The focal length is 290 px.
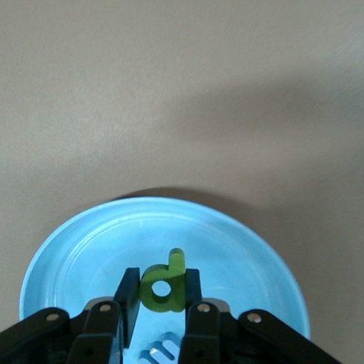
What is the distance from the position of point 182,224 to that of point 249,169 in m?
0.058

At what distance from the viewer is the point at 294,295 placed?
0.183 meters

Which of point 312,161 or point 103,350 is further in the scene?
point 312,161

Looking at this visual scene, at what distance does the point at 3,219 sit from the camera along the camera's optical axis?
22.2 cm

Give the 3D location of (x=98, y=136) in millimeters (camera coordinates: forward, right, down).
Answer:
(200, -57, -31)

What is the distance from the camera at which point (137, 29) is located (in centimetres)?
18.3

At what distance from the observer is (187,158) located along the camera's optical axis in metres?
0.197

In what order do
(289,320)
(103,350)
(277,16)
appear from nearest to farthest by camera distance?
(103,350), (277,16), (289,320)

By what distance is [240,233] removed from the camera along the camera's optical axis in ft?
0.591

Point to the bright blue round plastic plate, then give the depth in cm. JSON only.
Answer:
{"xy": [86, 250], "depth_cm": 21.3}

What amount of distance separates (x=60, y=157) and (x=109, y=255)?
3.08 inches

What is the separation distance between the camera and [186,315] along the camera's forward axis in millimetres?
126

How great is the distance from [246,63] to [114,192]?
0.121 metres

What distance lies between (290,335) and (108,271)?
5.90 inches

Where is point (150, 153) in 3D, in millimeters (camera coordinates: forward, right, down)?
(199, -21, -19)

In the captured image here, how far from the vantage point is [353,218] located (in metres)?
0.194

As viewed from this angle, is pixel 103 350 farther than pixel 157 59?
No

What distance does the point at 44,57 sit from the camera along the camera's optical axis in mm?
193
